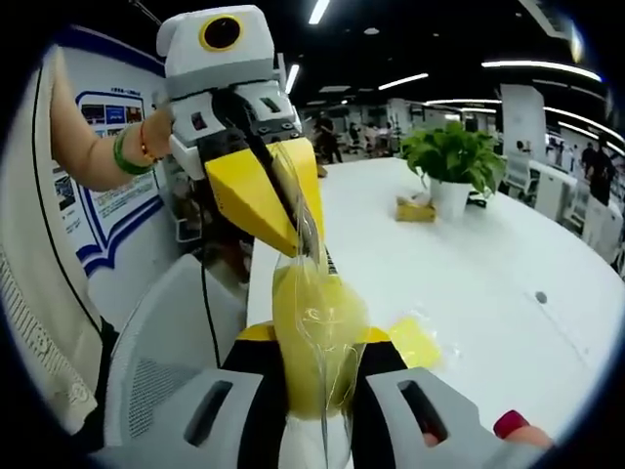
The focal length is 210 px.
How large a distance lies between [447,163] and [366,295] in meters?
0.401

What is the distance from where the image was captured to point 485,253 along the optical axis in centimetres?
40.2

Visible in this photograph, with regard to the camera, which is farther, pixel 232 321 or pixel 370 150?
pixel 370 150

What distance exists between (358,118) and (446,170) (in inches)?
213.83

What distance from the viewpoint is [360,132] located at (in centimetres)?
497.6

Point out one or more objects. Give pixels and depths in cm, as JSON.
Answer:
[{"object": "plant", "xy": [449, 161], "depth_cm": 44.8}, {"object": "yellow block", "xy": [311, 318], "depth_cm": 6.7}, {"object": "grey chair", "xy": [161, 342], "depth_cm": 18.9}]

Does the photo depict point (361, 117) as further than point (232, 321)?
Yes

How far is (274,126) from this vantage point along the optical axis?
0.093 m

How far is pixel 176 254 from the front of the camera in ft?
5.777

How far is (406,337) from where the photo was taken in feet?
0.780

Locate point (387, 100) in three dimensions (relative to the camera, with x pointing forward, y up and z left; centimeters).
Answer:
(456.6, 357.9, -199.8)

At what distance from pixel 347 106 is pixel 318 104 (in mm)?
783

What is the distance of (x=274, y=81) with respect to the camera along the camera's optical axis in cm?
12.5

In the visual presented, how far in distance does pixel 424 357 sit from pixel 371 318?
13.3cm

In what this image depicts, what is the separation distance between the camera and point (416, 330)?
0.244 m

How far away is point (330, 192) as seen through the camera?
3.222 ft

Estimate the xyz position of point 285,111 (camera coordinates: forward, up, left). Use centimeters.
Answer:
(10.3, 6.8, 1.6)

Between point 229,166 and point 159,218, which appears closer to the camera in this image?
point 229,166
